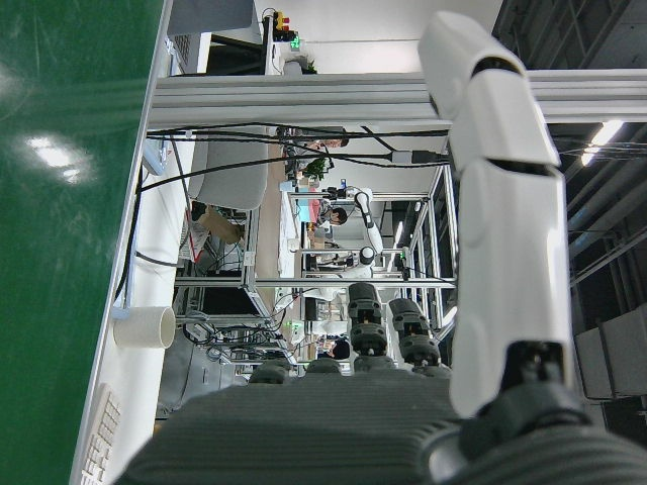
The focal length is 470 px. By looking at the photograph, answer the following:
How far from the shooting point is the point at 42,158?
0.258 m

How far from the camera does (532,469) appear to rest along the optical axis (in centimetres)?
8.0

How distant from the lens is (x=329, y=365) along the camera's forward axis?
0.210 metres

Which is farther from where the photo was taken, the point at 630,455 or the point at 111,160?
the point at 111,160

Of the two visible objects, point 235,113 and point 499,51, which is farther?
point 235,113

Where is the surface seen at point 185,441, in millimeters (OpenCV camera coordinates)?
(-30, 42, 100)

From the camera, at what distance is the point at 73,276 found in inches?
11.44

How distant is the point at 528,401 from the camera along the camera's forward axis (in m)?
0.089

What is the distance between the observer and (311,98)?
560mm

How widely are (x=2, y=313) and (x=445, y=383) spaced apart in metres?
0.214

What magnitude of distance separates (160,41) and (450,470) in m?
0.454

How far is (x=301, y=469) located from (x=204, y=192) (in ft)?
5.836

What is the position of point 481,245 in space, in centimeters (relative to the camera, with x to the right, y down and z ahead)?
(3.4, 0.0, 10.1)

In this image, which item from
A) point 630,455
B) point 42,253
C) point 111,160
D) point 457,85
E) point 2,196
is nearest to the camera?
point 630,455

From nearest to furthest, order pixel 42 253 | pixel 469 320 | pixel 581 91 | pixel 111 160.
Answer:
pixel 469 320
pixel 42 253
pixel 111 160
pixel 581 91

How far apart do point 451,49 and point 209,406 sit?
0.112 meters

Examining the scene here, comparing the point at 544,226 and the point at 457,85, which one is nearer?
the point at 544,226

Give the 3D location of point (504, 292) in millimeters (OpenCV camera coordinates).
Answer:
(36, 10, 95)

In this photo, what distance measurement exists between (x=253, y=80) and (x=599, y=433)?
0.560 m

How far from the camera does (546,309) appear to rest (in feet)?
0.303

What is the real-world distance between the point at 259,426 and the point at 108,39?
0.326m

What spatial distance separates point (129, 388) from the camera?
96.6 centimetres

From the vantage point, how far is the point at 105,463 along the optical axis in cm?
84.8
